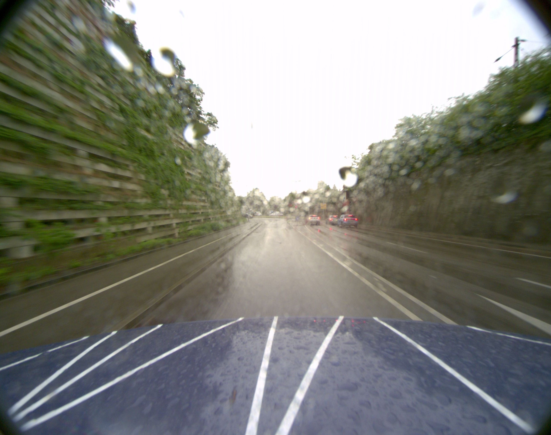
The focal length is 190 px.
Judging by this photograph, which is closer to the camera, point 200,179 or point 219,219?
point 200,179

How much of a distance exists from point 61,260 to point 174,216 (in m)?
7.01

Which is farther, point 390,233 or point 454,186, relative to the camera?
point 390,233

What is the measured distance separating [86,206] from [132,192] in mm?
2386

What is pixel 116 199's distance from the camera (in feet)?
25.3

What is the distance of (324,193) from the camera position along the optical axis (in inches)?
2521

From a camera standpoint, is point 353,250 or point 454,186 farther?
point 454,186

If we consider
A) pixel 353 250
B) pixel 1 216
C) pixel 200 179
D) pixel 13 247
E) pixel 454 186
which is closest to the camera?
pixel 13 247

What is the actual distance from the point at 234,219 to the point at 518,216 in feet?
74.9

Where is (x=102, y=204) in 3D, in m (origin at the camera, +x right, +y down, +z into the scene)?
(-6.45, -0.59, 7.19)

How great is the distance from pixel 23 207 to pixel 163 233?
215 inches

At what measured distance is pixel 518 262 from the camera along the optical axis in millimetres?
8118

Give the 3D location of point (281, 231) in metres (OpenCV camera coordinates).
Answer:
(0.45, 1.11, 18.00)

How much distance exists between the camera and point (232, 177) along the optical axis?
3766 centimetres

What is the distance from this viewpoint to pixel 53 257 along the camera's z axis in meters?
4.41

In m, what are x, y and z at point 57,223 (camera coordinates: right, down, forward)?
(-6.26, 0.12, 5.52)

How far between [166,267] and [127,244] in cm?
206

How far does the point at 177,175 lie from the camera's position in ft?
42.8

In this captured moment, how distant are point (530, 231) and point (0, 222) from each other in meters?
16.8

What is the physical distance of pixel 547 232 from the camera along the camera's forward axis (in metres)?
7.33

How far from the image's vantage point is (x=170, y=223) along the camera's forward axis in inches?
444

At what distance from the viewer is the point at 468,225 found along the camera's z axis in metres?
10.6

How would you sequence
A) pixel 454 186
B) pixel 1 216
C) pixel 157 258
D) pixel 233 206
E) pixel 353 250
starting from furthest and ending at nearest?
pixel 233 206 → pixel 454 186 → pixel 353 250 → pixel 157 258 → pixel 1 216
